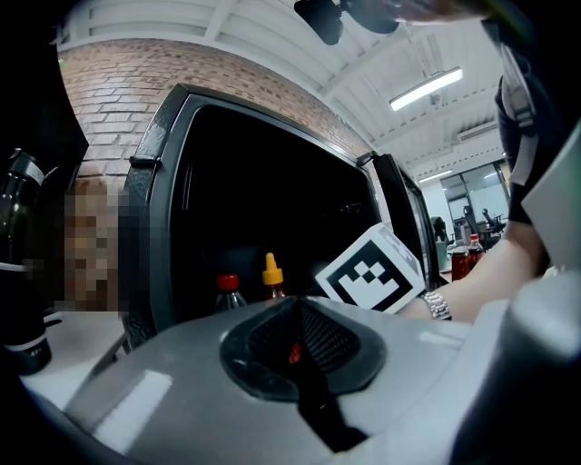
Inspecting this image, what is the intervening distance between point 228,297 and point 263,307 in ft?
0.38

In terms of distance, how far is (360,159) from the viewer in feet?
0.89

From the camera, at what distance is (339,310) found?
7.8cm

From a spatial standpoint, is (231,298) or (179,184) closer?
(179,184)

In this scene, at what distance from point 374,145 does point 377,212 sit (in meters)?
3.15

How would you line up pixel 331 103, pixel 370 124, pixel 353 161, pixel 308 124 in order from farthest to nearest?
1. pixel 370 124
2. pixel 331 103
3. pixel 308 124
4. pixel 353 161

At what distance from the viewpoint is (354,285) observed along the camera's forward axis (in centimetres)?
10.7

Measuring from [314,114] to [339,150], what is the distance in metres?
1.19

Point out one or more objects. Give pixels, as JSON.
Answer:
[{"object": "fridge", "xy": [160, 181]}]

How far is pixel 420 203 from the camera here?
1.380 ft

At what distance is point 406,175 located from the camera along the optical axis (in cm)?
30.3

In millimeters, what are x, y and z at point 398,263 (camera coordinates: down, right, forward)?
(28, 84, 95)

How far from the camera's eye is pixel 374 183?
279 mm

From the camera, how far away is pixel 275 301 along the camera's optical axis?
0.09 metres

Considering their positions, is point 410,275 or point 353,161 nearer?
point 410,275

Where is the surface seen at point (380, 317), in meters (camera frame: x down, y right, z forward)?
(0.049, 0.049, 0.062)

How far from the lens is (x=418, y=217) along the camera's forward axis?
41.1cm

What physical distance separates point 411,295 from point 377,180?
278mm
